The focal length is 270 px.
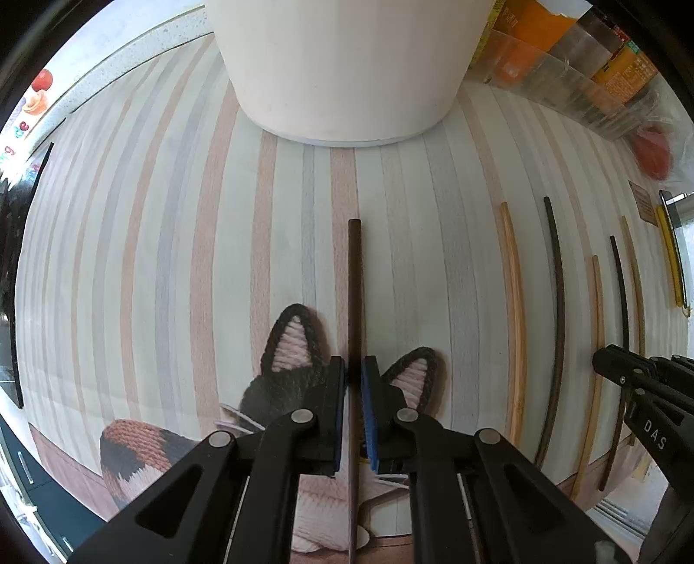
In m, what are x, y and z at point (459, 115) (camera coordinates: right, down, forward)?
(0.088, -0.142, 0.163)

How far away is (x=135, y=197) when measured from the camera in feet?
0.46

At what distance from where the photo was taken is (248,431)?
13.8 centimetres

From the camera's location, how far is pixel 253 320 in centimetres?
14.3

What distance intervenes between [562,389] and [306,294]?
0.643ft

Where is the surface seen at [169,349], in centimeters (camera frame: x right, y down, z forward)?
(-11.3, 3.5, 13.8)

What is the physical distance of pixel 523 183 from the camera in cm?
15.8

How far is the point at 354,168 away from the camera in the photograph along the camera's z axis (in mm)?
152

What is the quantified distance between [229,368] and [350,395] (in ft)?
0.24

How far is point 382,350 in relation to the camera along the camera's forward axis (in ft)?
0.47

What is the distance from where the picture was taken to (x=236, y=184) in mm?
147

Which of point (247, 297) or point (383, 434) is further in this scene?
point (247, 297)

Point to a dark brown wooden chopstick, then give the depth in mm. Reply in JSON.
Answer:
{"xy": [355, 277], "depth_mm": 144}

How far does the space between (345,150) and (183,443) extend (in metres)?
0.22

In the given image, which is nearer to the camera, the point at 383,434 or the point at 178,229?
the point at 383,434

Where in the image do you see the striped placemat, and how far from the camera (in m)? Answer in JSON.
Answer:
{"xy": [174, 260], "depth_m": 0.142}

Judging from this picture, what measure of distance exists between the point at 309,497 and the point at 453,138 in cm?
26.2

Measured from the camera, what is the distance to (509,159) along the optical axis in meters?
0.16
